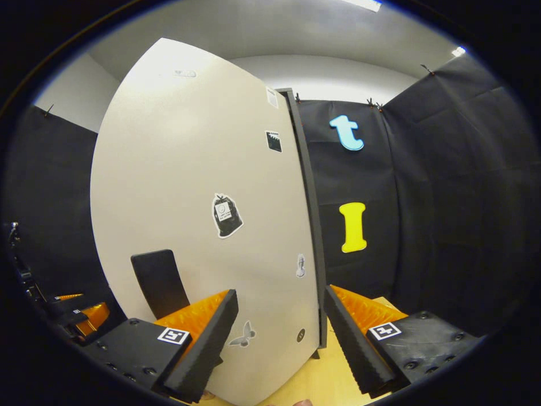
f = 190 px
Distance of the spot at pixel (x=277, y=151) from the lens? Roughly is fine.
approx. 300 millimetres
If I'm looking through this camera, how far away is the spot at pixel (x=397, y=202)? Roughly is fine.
approx. 894 millimetres
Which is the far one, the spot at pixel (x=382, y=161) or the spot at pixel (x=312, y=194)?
the spot at pixel (x=382, y=161)
